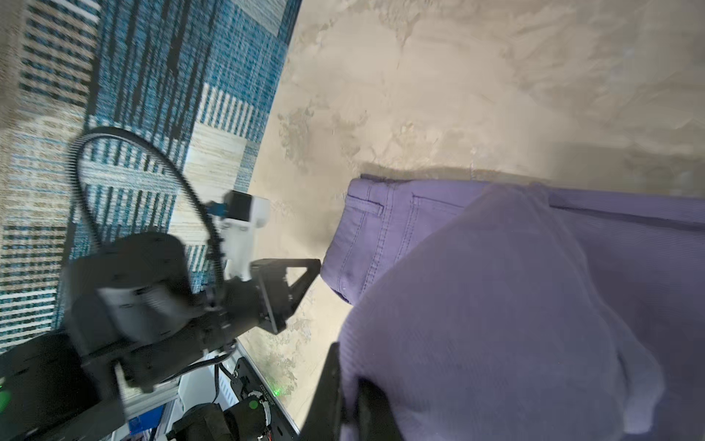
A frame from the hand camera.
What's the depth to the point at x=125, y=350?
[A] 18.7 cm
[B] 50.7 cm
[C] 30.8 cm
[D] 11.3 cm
A
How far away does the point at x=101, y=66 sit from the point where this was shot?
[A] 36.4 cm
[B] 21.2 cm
A
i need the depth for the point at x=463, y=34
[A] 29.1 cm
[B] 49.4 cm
A
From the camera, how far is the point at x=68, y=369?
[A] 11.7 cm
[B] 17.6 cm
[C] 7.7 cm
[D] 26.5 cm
B
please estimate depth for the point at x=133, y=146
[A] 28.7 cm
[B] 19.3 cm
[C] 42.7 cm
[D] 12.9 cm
C
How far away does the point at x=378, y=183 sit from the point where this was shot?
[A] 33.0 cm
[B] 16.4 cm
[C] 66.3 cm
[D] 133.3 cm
A
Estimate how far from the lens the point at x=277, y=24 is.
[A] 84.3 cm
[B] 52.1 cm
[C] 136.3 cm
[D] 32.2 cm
B
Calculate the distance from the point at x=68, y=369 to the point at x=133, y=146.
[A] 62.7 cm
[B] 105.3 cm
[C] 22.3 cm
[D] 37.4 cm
D
